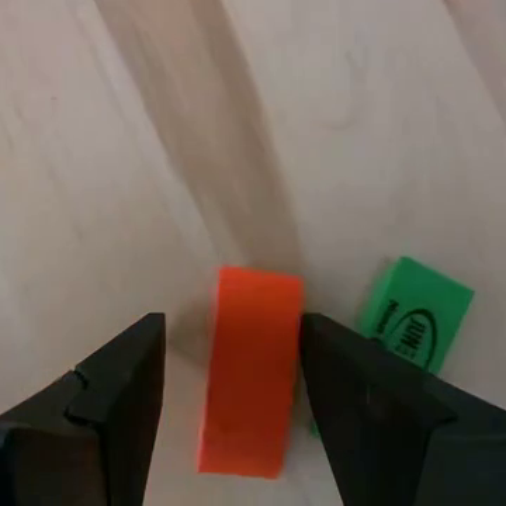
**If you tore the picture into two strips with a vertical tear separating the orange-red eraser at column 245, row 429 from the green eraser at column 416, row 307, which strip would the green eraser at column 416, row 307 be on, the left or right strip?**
right

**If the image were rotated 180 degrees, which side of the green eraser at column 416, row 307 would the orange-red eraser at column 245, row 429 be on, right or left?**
right

